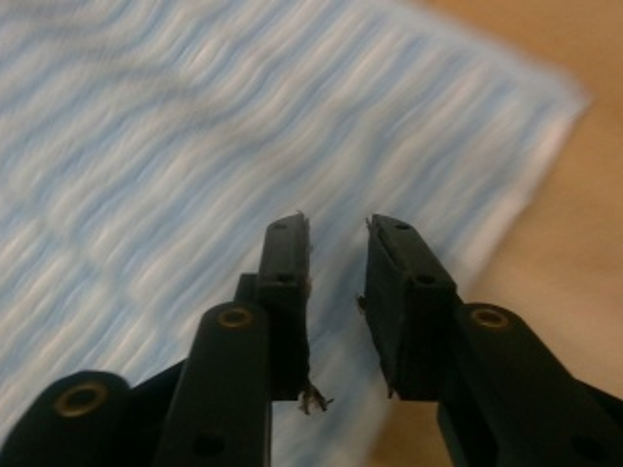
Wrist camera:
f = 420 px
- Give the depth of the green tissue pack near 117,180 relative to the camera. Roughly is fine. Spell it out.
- not in this picture
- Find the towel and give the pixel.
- 78,146
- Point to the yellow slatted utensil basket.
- not in this picture
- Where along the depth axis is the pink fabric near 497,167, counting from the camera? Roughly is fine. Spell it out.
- can't see any pink fabric
